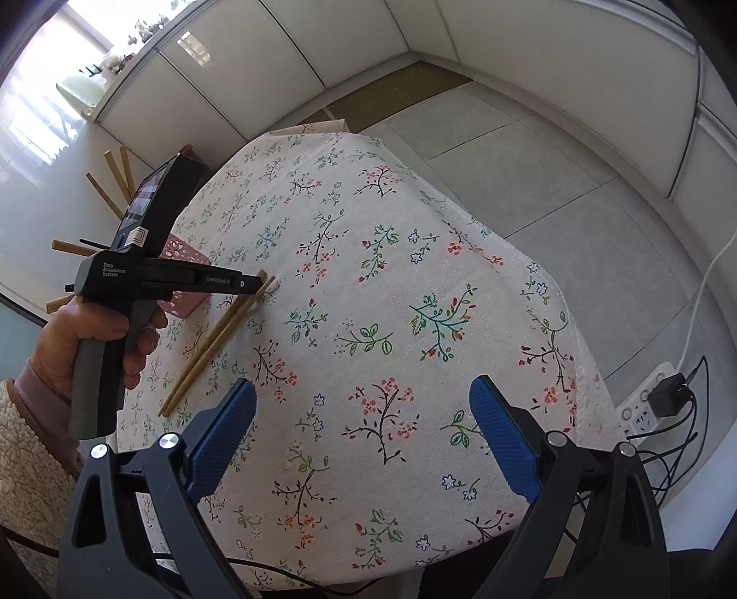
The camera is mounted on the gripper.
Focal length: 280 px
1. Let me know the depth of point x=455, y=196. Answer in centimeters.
That's 54.1 centimeters.
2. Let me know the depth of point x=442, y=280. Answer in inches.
The depth is 7.5 inches.
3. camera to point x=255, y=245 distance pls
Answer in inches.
Roughly 12.3 inches.
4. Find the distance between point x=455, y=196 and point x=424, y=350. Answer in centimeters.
Roughly 46.8 centimeters.
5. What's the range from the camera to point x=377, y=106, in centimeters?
Somewhere near 83.2 centimeters.
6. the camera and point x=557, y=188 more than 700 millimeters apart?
no
